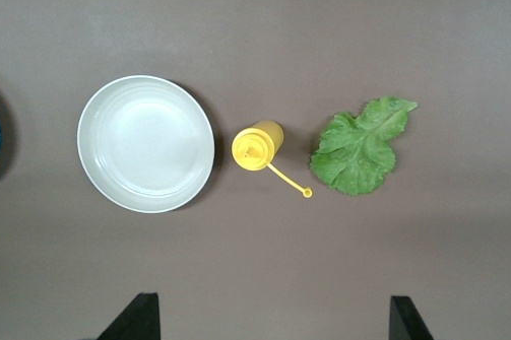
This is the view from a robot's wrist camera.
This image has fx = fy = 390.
Quick one: depth of the lettuce seen at [362, 148]? Use inches.
Approx. 22.3 in

Is the lettuce seen at [362, 148] within 2 in of the gripper's line of approach?
No

